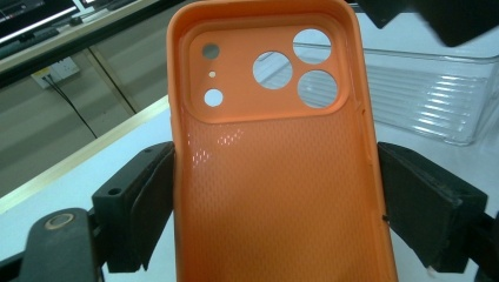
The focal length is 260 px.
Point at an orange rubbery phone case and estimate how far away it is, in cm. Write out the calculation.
Position in the image: (279, 203)
Edge pixels: (175, 146), (374, 137)
Apparent span = sqrt((374 - 175)^2 + (146 - 137)^2) = 199 px
Actual span ≈ 6.7 cm
Distance from the camera = focal length * actual span / apparent span = 260 * 6.7 / 199 = 8.8 cm
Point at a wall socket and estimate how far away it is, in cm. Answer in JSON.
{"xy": [62, 68], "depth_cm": 114.4}
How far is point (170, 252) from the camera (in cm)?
20.2
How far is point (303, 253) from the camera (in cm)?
8.5
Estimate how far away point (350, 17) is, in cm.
8.9
